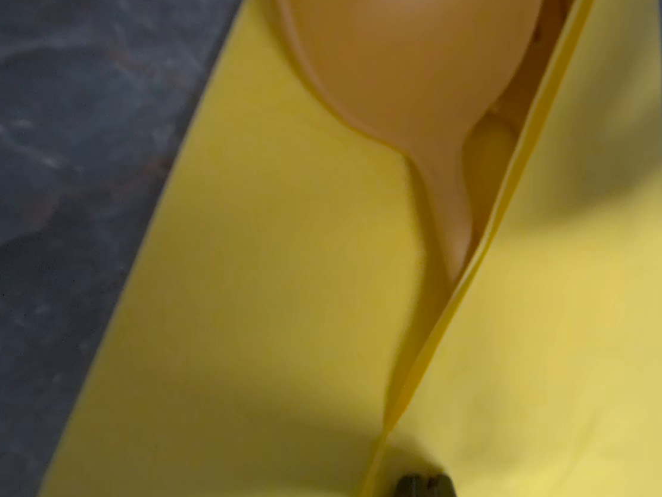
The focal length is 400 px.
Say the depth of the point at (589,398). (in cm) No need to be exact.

9 cm or so.

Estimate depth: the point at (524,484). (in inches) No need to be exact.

Approximately 4 in.

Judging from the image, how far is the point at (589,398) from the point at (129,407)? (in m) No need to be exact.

That's roughly 0.10 m.

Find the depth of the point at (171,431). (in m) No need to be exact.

Maybe 0.08 m.

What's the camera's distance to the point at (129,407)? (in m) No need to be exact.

The camera is 0.07 m from the point at (129,407).

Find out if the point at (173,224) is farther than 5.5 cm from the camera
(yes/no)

Yes

